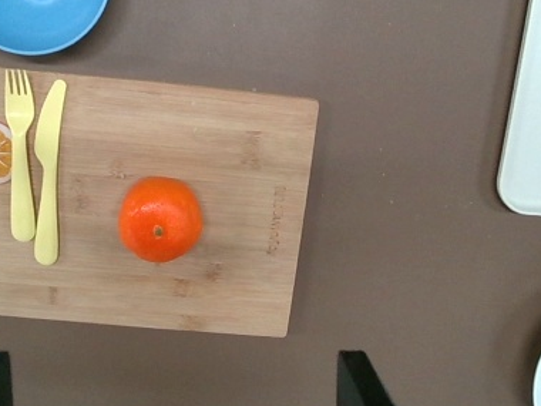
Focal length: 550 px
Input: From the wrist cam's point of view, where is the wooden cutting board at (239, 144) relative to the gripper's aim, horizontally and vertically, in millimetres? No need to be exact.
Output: 37 mm to the right and 40 mm up
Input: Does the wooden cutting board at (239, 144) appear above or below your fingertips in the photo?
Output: above
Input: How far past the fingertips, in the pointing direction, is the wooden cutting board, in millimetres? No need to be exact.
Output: 357 mm
